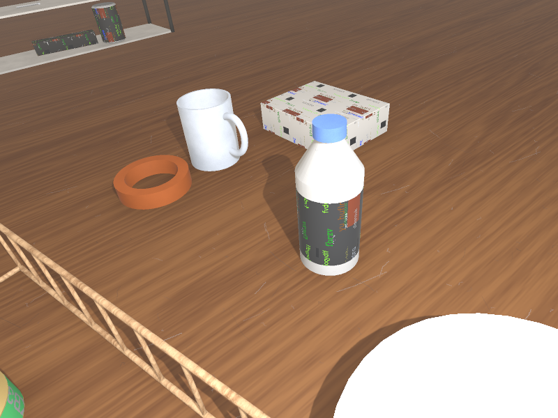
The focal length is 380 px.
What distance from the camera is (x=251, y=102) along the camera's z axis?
31.21 inches

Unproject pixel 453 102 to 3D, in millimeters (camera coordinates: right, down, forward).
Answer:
(325, -198, 714)

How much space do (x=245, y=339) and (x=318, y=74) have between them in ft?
2.30

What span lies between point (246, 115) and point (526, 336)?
0.58 m

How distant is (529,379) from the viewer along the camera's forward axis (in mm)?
297

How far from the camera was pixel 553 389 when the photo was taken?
289 millimetres

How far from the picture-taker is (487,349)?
303 millimetres

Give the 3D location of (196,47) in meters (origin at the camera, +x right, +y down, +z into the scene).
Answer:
(-0.249, -0.486, 1.157)

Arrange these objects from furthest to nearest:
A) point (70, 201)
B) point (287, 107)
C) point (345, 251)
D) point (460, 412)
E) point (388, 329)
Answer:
point (287, 107) → point (70, 201) → point (345, 251) → point (388, 329) → point (460, 412)

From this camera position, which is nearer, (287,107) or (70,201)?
(70,201)

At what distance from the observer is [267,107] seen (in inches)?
25.60

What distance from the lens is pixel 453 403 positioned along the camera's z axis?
0.953 ft

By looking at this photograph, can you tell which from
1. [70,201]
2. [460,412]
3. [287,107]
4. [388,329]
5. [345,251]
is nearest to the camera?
[460,412]

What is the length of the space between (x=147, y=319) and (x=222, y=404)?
0.12 meters

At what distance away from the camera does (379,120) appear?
0.62 meters

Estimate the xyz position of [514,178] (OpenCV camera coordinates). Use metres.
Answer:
(0.315, -0.041, 0.514)

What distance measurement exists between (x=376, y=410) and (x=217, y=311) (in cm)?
17.2

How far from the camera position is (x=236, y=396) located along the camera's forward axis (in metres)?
0.23

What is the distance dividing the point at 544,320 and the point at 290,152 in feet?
1.31

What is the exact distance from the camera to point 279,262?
0.43m

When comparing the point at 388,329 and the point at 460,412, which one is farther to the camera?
the point at 388,329

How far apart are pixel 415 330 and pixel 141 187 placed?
16.94 inches

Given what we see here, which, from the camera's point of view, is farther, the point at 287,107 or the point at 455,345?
the point at 287,107
